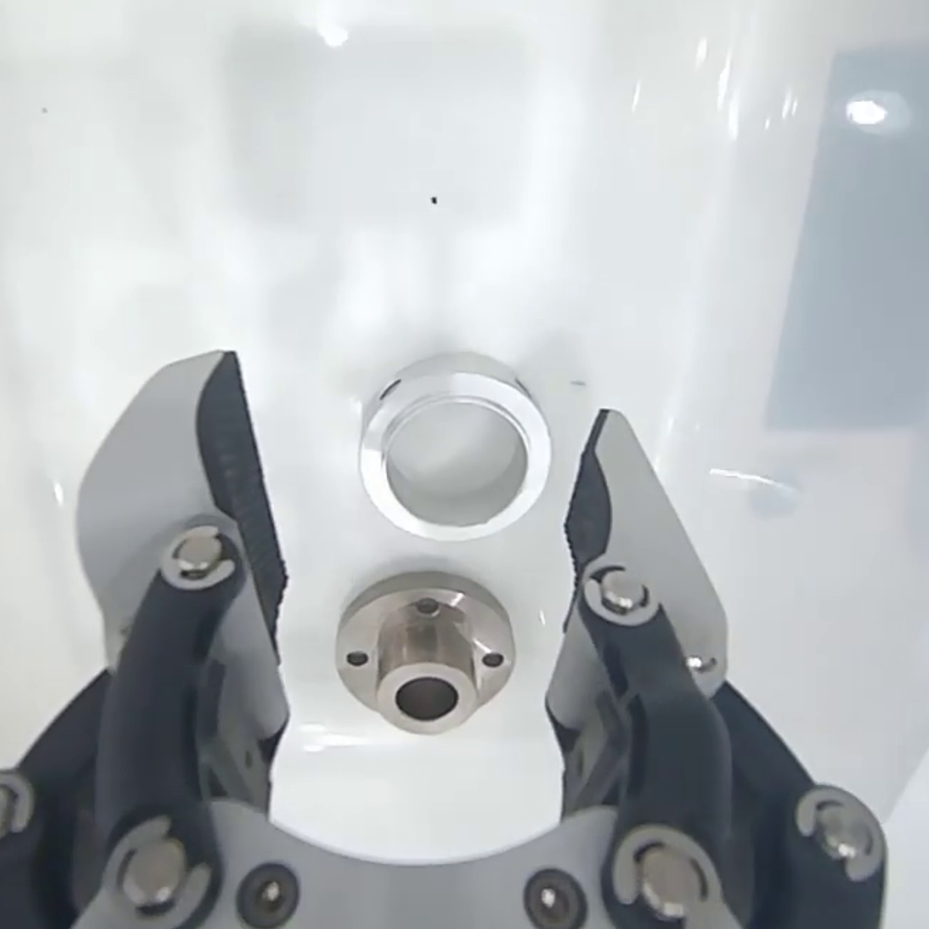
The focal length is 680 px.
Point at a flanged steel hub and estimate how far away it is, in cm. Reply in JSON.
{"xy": [425, 647], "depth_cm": 19.4}
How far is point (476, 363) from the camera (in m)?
0.171
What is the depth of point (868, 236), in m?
0.163
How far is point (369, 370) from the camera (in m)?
0.177
